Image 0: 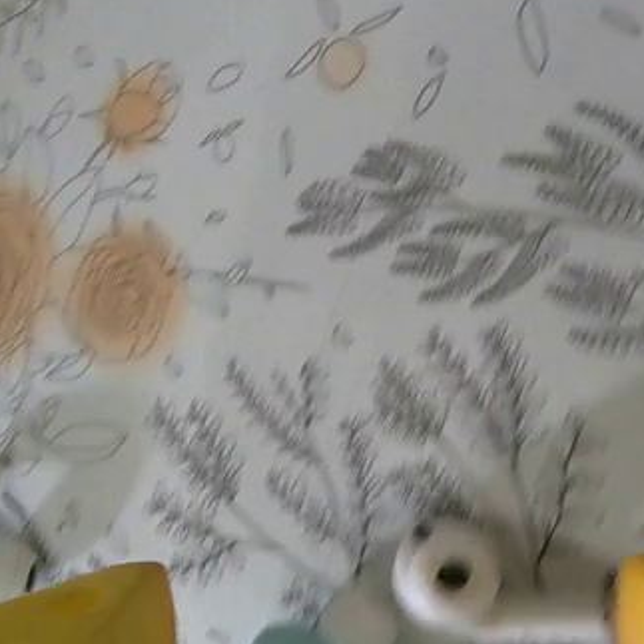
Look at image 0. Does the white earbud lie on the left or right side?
Right.
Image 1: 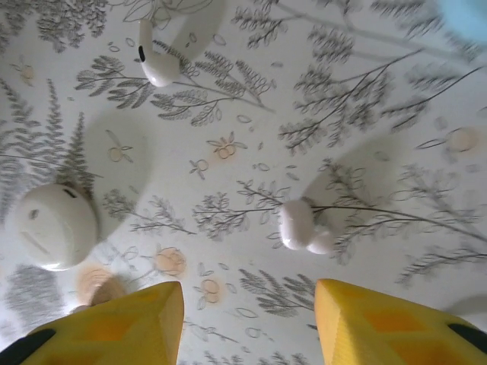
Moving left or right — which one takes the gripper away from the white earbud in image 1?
Right.
